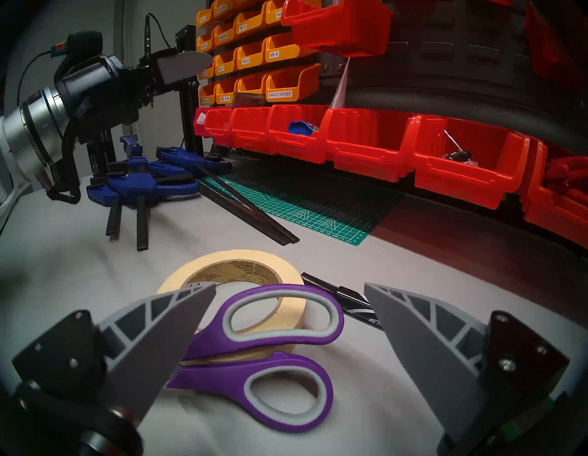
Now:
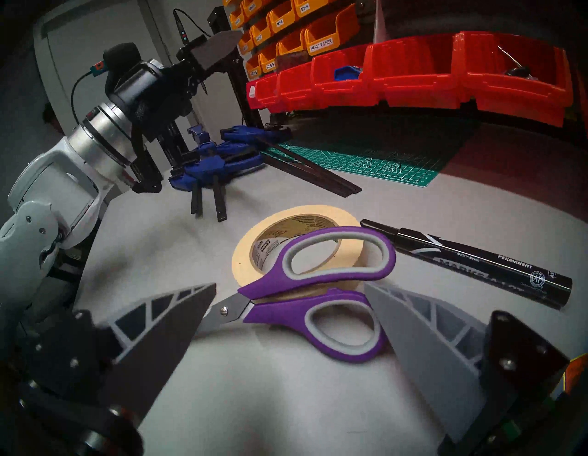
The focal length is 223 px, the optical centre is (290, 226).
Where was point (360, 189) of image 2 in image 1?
[298, 240]
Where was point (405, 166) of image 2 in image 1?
[339, 223]
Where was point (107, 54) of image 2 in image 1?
[72, 37]
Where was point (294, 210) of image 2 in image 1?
[232, 253]
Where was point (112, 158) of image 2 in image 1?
[37, 152]
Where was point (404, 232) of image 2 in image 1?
[342, 291]
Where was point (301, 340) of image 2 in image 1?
[236, 410]
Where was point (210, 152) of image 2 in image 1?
[141, 168]
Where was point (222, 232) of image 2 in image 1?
[141, 264]
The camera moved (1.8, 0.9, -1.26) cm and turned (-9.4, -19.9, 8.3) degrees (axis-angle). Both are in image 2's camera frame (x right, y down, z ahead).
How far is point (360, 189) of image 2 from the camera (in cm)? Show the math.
Match in image 1: (298, 240)
Lens distortion: small
With the camera's turn undone = (298, 240) rotated by (9.4, 19.9, -8.3) degrees = (379, 195)
Disparity in x = 379 - 360 = 19 px
Pixels from centre = 379 - 290 = 89 px
Depth = (focal length * move right - pixels from centre * move ahead) / disparity = (223 * 1.8 - 89 * (-1.26)) / 19 = (401.4 - (-112.14)) / 19 = 513.54 / 19 = 27.0 cm
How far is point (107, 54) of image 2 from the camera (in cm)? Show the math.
Match in image 1: (72, 37)
Lens distortion: too large to triangulate
Depth ≈ 18.2 cm
